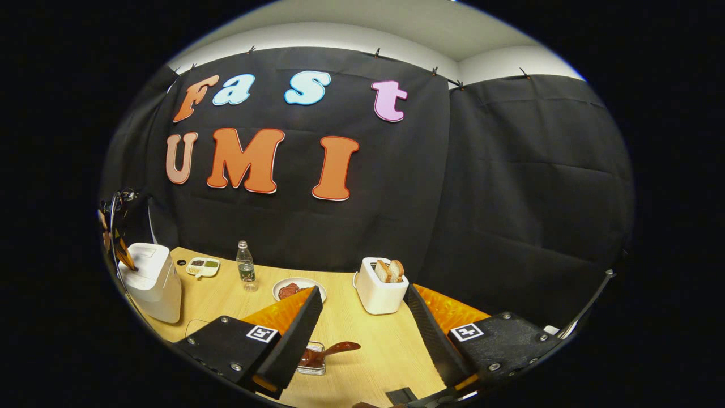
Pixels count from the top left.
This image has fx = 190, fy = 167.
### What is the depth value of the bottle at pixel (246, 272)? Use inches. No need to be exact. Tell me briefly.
About 20 in from the camera.

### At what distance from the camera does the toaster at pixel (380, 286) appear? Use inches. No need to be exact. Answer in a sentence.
The camera is 19 in from the toaster at pixel (380, 286).

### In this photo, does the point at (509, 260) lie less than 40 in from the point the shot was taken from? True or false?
True.

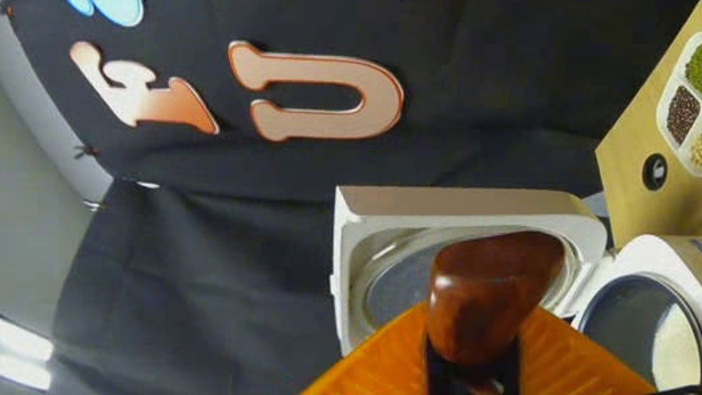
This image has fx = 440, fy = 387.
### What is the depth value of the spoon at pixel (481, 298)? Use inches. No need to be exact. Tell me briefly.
About 4 in from the camera.

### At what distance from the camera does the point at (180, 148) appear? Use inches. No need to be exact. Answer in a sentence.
The camera is 43 in from the point at (180, 148).

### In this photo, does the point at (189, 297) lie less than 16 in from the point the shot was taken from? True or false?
False.

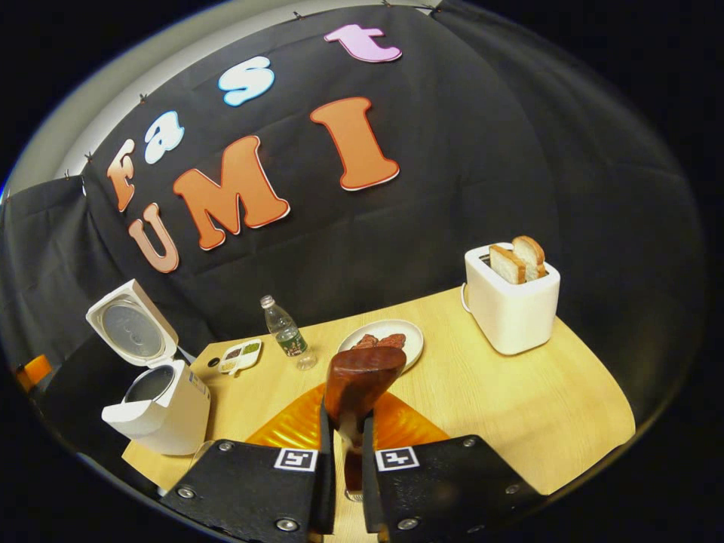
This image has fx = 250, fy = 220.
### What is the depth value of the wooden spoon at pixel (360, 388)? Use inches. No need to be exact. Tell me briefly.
About 3 in from the camera.

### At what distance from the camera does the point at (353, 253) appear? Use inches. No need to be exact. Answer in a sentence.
The camera is 24 in from the point at (353, 253).

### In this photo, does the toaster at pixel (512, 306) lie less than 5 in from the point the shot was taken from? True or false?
False.

